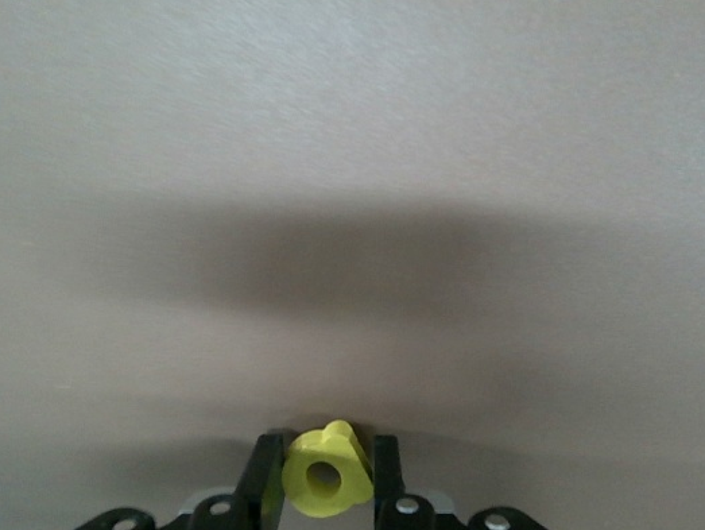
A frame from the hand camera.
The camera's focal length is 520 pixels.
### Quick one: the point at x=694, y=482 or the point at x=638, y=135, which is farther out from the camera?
point at x=694, y=482

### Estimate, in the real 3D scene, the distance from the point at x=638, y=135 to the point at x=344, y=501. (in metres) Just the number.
0.133

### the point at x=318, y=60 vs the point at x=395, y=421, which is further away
point at x=395, y=421

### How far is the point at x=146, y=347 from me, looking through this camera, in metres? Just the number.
0.155

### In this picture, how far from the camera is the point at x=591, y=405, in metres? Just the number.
0.159

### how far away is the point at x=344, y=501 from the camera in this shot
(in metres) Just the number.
0.152

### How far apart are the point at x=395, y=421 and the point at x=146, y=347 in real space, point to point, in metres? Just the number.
0.078

